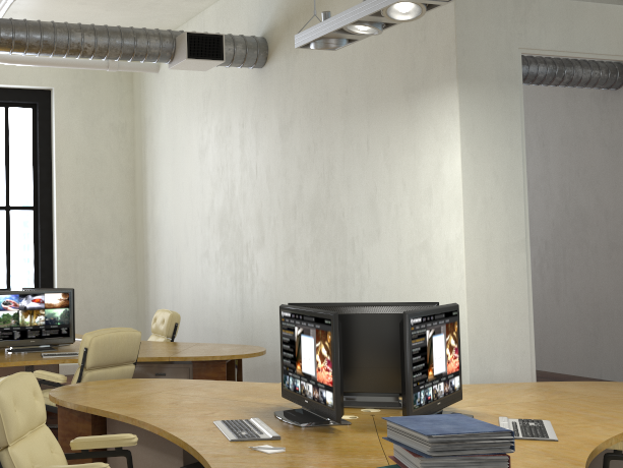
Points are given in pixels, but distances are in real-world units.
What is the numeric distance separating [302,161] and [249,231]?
1282mm

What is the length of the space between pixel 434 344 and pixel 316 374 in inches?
23.2

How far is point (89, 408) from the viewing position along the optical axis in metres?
4.88

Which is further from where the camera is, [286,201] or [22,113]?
[22,113]

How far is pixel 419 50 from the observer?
6.96m

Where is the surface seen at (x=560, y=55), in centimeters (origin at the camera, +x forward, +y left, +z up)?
(709, -180, 132)

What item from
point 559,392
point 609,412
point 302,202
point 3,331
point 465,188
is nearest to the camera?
point 609,412

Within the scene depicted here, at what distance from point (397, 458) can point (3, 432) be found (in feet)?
5.50

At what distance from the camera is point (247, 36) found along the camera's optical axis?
9022 millimetres

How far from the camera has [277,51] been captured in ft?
29.1

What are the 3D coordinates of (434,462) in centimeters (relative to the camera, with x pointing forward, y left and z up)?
(310, -39, -75)

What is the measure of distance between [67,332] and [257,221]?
2.30 metres

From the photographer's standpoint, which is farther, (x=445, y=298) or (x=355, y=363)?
(x=445, y=298)

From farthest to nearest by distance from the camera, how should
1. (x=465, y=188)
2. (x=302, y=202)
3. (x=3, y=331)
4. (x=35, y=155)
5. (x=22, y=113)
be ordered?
(x=22, y=113) > (x=35, y=155) > (x=302, y=202) > (x=3, y=331) > (x=465, y=188)

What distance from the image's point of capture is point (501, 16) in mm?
6810

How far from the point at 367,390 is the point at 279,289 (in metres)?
3.91

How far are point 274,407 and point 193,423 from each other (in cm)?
63

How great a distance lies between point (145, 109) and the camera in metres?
12.1

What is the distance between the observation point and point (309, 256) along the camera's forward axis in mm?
8380

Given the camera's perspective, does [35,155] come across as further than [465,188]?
Yes

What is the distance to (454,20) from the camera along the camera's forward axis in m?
6.61

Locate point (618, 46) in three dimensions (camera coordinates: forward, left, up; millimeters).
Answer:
(7356, -2280, 1426)

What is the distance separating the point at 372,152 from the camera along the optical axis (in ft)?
24.6
